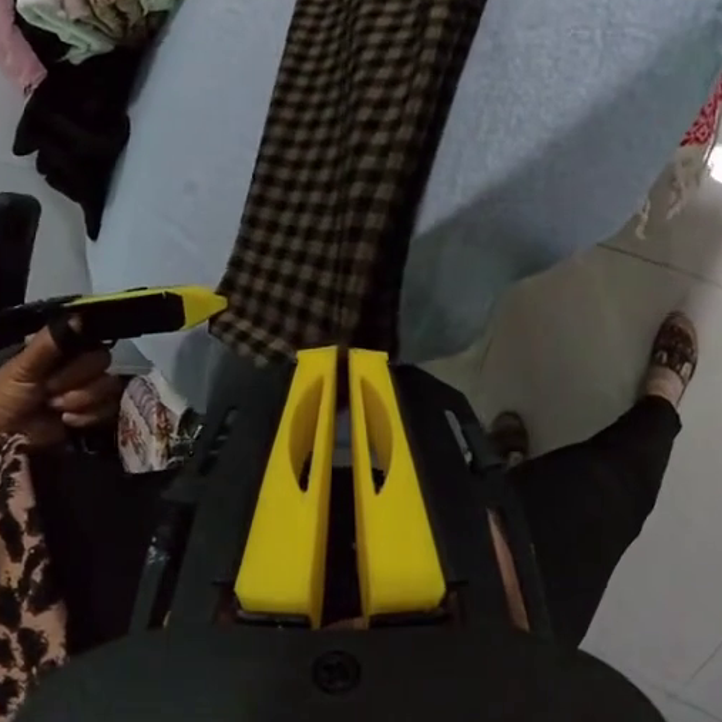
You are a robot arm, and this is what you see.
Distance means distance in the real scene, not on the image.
[INFO] pixel (182, 141) distance from pixel (235, 192): 23.5 cm.
[INFO] viewer distance to pixel (235, 192): 40.6 cm.
[INFO] pixel (452, 682) camera distance: 4.2 cm.
